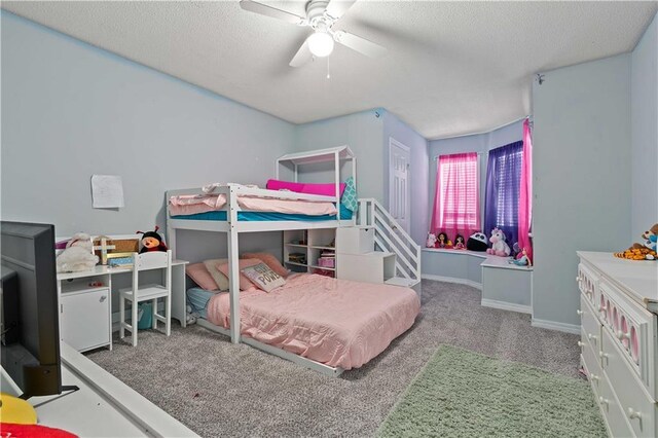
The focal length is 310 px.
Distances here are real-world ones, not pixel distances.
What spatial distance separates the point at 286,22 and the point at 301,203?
1644 millimetres

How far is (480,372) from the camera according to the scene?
212cm

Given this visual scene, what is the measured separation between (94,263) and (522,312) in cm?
425

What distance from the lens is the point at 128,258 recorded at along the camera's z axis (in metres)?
2.60

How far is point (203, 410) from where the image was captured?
1.71 metres

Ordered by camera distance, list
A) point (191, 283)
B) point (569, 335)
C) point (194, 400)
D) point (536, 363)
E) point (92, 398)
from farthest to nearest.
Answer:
point (191, 283) > point (569, 335) > point (536, 363) > point (194, 400) > point (92, 398)

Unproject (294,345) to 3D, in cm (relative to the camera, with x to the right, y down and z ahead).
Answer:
(-25, 93, 225)

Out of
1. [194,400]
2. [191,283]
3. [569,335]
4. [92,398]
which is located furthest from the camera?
[191,283]

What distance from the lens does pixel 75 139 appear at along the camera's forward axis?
8.38 ft

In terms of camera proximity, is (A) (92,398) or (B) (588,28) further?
(B) (588,28)

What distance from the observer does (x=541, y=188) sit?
3.03 meters

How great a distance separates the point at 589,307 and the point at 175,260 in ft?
10.9

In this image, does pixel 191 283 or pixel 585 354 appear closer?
pixel 585 354

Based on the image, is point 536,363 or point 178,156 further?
point 178,156

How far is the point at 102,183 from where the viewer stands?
2707 mm

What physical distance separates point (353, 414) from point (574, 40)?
10.6ft

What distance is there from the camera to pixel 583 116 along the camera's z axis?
9.26ft

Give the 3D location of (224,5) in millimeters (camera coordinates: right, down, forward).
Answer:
(-718, -1468, 2104)

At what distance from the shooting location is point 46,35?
7.85 ft

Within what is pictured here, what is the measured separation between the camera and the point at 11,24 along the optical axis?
2.24 m

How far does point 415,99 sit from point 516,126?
1.85 meters

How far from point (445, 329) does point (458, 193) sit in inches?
126

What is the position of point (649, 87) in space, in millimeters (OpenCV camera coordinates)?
(2380, -974, 2271)
